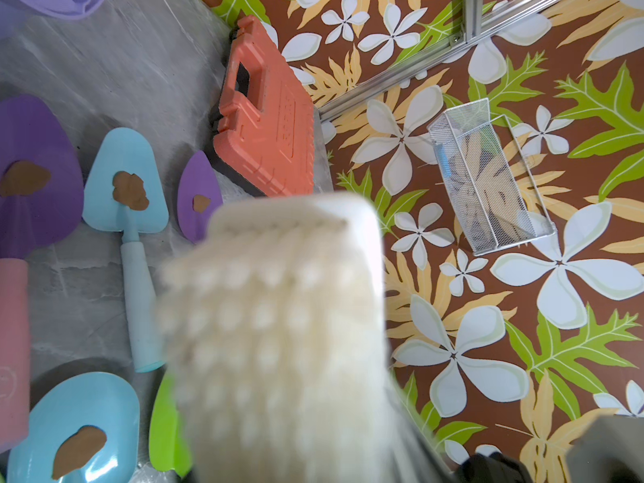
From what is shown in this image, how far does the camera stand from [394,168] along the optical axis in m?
0.71

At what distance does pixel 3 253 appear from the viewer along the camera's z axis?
170mm

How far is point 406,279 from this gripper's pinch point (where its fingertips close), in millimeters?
633

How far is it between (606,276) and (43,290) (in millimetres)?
791

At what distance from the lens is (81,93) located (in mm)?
236

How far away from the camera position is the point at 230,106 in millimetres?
339

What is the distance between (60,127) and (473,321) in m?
0.72

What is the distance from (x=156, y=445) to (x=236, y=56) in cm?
44.7

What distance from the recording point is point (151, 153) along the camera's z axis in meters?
0.26

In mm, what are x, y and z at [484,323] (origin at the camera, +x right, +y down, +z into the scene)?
(355, 168, 603)

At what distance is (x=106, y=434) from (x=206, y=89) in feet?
1.25

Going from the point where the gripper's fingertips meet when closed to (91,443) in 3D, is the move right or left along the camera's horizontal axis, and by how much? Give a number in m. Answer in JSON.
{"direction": "left", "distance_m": 0.163}

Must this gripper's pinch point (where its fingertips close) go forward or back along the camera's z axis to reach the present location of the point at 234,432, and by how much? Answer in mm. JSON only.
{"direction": "back", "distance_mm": 41}

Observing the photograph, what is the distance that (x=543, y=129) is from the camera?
56.6 cm

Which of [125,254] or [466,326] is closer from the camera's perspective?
[125,254]

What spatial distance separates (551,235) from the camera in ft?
1.80

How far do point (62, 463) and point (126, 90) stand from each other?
0.30 metres

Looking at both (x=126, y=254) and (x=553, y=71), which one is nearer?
(x=126, y=254)

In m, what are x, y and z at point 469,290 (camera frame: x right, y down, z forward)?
(0.331, 0.103, 0.620)

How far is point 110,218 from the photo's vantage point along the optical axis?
0.761 feet

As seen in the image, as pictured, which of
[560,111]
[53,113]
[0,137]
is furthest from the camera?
[560,111]

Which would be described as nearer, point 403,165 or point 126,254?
point 126,254

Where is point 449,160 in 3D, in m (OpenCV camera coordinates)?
(0.251, -0.150, 0.542)

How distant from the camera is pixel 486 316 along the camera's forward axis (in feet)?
1.97

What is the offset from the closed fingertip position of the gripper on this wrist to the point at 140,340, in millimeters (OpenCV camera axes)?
(-142, 24, 117)

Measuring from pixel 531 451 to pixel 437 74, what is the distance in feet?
2.63

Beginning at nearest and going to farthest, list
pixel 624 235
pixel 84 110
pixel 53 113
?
1. pixel 53 113
2. pixel 84 110
3. pixel 624 235
